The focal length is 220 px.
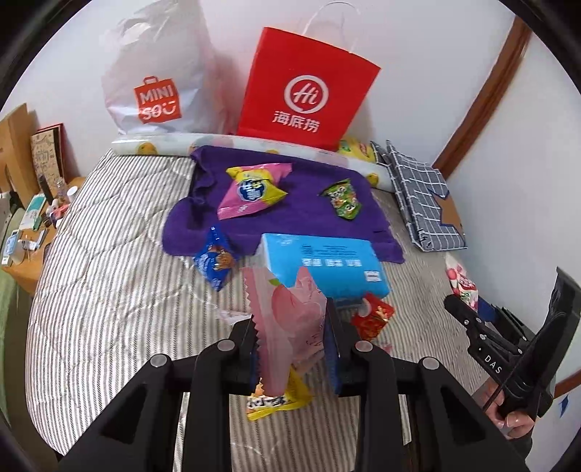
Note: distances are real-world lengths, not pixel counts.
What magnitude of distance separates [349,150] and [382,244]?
29.1cm

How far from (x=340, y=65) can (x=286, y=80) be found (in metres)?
0.107

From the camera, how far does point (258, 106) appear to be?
14.68 inches

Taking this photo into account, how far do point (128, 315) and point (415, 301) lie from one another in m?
0.434

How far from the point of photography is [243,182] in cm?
30.1

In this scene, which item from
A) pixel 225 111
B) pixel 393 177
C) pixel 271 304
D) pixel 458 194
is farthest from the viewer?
pixel 458 194

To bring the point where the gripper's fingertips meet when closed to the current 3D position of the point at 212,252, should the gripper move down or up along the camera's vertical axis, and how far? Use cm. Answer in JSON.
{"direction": "up", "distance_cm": 2.9}

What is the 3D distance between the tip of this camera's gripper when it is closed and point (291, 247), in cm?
12.6

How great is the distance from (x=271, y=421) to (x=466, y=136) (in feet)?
2.983

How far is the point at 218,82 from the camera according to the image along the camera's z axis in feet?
1.104

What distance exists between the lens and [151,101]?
0.924 feet

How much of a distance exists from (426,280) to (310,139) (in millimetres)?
384

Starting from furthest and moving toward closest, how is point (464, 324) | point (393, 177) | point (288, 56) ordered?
point (393, 177) → point (288, 56) → point (464, 324)

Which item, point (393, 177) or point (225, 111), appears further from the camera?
point (393, 177)

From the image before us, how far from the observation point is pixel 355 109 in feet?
1.278

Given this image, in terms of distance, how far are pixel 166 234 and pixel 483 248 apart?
2.636ft

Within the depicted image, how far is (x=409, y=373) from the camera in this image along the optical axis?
0.063m

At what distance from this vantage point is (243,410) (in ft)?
0.598

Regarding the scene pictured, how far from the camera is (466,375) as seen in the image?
28.3 cm

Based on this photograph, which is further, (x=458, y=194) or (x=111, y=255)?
(x=458, y=194)

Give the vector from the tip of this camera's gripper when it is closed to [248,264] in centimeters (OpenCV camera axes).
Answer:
(-6.2, -1.2, 15.8)

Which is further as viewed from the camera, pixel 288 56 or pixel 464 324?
pixel 288 56

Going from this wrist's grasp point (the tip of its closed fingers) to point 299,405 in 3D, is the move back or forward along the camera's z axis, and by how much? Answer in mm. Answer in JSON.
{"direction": "forward", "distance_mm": 59}

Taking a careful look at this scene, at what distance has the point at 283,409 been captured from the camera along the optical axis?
7.47 inches

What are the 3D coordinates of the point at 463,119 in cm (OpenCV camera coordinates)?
(58.7, -44.5, 51.4)

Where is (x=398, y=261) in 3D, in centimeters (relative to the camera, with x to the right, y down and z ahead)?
(19.5, 2.7, 38.8)

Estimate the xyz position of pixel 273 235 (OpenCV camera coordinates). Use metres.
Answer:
(-0.025, -0.014, 0.257)
